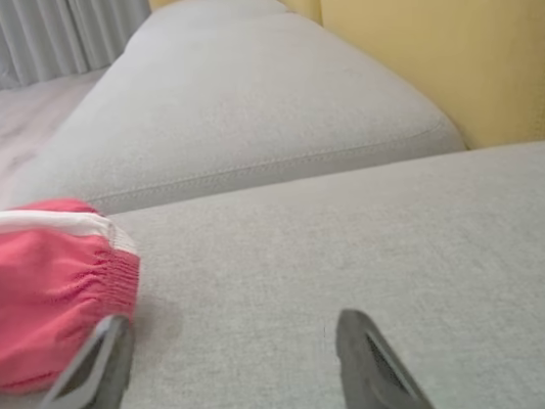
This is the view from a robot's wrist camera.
Q: What's the front-to-back distance from the spot at (x=489, y=376) to the spot at (x=228, y=33), relative to the camera?
A: 39 in B: 77 in C: 20 in D: 10 in
A: A: 39 in
Q: Distance between the spot at (x=228, y=33) and the spot at (x=500, y=160) please
A: 18 in B: 36 in
A: B: 36 in
Q: The spot at (x=500, y=160) — depth?
A: 7 in B: 4 in C: 15 in D: 2 in
A: C: 15 in
